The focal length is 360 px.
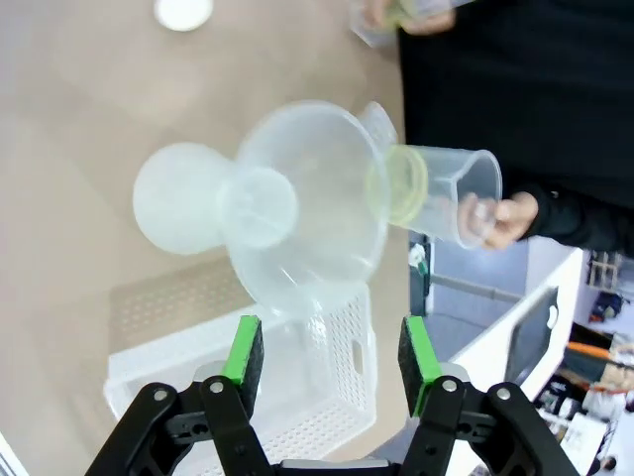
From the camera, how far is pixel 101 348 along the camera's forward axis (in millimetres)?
295

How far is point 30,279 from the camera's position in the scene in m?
0.247

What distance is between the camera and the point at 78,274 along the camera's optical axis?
27.6 centimetres

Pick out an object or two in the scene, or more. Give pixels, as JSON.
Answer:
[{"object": "solution", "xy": [396, 184]}, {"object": "clear beaker", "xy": [447, 197]}]

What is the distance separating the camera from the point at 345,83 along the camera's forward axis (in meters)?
0.422

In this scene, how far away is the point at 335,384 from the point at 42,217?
0.421m

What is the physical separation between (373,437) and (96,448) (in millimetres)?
458

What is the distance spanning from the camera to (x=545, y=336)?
3.768 ft

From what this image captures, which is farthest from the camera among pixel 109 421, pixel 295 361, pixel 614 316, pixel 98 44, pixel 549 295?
pixel 614 316

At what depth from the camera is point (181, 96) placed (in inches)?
12.18

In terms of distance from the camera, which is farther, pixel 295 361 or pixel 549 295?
pixel 549 295

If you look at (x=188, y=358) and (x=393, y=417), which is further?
(x=393, y=417)

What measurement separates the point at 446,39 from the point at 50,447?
2.373 ft

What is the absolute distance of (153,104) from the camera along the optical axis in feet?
0.968

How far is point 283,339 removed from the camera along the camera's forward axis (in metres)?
0.426

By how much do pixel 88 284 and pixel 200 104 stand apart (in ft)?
0.672

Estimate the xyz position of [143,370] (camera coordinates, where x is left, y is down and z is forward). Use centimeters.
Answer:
(14.8, 10.5, 26.1)

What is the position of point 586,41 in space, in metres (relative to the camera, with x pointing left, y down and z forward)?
(-0.341, -0.259, 0.306)
